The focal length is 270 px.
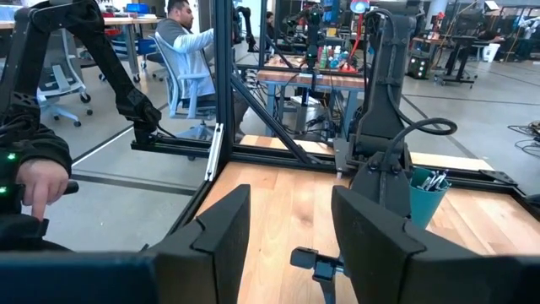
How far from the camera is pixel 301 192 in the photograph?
63.8cm

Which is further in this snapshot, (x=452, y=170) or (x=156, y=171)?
(x=156, y=171)

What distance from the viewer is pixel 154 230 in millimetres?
1648

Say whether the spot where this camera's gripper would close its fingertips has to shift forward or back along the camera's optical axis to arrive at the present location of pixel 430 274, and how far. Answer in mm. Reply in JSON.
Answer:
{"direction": "back", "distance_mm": 57}

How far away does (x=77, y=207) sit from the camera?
1.810m

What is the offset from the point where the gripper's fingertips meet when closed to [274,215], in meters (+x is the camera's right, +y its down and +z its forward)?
(0.002, 0.115, 0.451)

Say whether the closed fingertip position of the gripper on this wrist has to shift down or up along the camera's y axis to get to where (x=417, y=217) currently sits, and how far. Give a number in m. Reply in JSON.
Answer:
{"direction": "down", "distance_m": 0.099}

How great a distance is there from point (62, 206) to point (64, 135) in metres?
1.304

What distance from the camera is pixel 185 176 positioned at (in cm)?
220.4

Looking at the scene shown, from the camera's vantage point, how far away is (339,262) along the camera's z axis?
376 mm

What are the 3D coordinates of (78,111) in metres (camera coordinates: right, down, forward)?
(-2.383, -0.477, 3.404)

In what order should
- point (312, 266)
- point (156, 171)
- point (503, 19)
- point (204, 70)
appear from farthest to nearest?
point (503, 19), point (156, 171), point (204, 70), point (312, 266)

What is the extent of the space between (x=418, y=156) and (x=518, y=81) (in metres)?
6.424

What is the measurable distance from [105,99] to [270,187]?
4.099m

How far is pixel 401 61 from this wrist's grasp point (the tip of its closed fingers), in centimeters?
36.9

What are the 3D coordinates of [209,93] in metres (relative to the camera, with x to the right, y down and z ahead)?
(-0.448, -0.431, 2.086)

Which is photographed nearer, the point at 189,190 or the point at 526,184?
the point at 189,190

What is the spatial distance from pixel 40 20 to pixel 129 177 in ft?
6.219

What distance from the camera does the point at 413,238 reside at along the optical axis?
65 millimetres

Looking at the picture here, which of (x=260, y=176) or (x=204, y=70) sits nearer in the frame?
(x=260, y=176)

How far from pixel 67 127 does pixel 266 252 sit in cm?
335.6

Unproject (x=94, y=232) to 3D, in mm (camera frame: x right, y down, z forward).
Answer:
(-1030, 489, 1613)

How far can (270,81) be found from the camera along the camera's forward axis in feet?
6.220

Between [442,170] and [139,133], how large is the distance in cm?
83.8

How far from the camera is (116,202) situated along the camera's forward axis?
1880 mm

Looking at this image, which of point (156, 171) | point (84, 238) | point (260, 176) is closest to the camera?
point (260, 176)

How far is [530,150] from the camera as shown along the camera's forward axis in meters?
2.982
